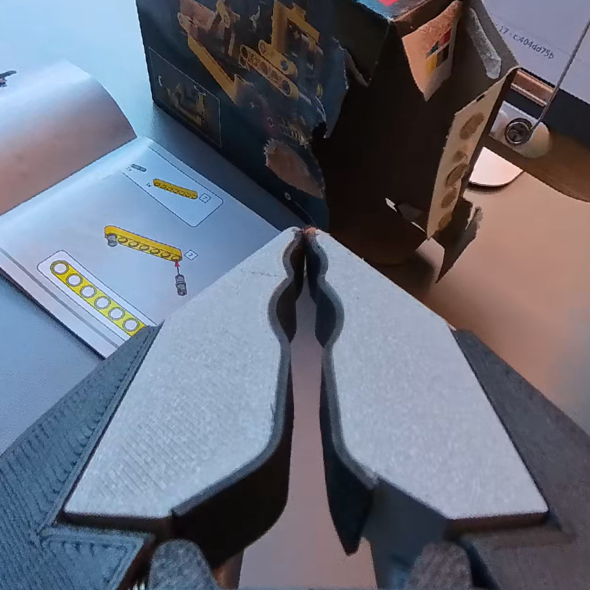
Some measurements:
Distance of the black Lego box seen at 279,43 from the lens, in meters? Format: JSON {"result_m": 0.195}
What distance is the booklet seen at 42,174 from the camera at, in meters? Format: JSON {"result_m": 0.243}
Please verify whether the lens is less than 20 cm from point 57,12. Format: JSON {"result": false}
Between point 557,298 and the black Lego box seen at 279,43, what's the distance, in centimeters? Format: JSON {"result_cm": 19.1}
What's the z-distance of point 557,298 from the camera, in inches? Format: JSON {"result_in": 10.5}
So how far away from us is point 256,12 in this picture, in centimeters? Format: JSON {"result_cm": 19.3}
